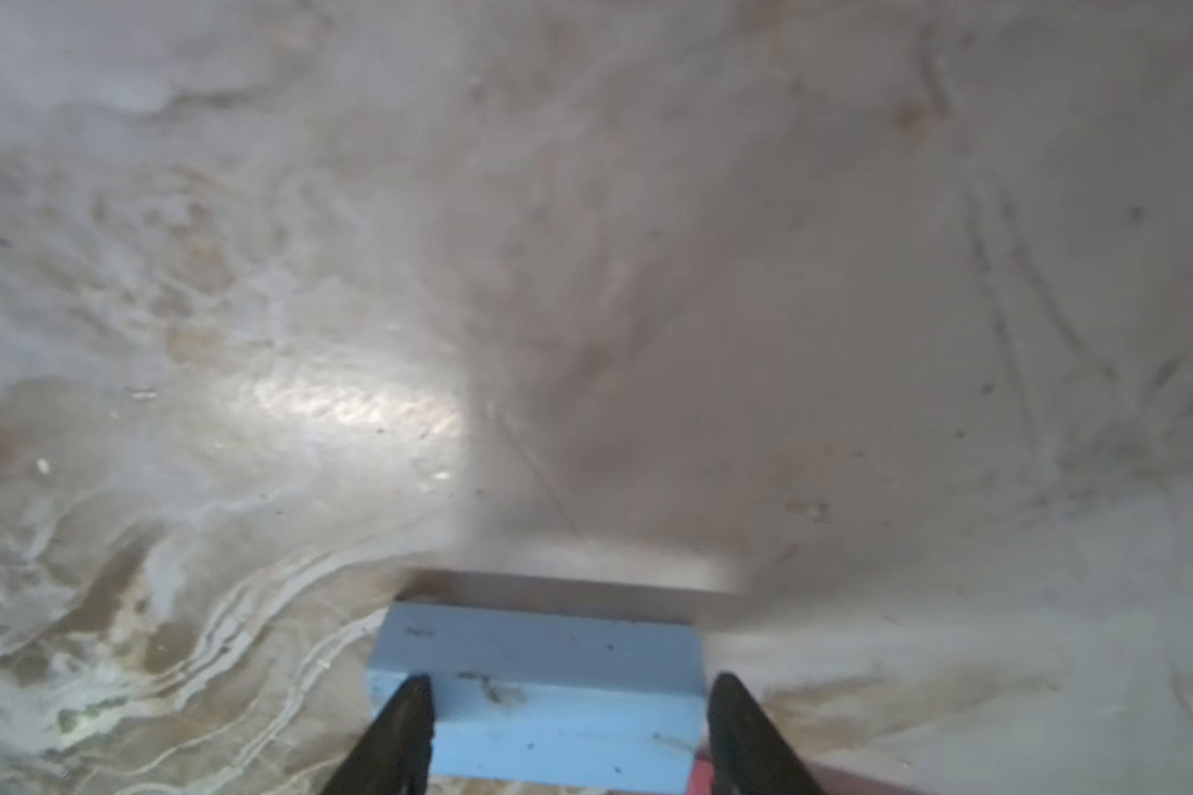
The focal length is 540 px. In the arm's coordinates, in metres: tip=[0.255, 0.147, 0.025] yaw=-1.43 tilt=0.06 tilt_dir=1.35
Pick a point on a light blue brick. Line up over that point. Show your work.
Light blue brick: pixel (570, 702)
Spot straight below the gripper: (576, 704)
Offset right in the image: about -0.001 m
Offset up in the image: about 0.000 m
Image right, in the arm's axes = (cos(yaw), sin(yaw)) = (cos(-1.43), sin(-1.43)) = (0.140, -0.990)
Image up, in the arm's axes = (-sin(yaw), cos(yaw)) = (0.990, 0.140)
Move = offset right * image right + offset up * image up = -0.001 * (0.140, -0.990) + 0.000 * (0.990, 0.140) = (0.000, 0.001) m
Target = tip + move = (0.255, 0.147) + (0.000, 0.001) = (0.255, 0.148) m
Length of the move = sqrt(0.000^2 + 0.001^2) = 0.001 m
Lined up already (within 0.02 m)? 0.001 < 0.02, so yes
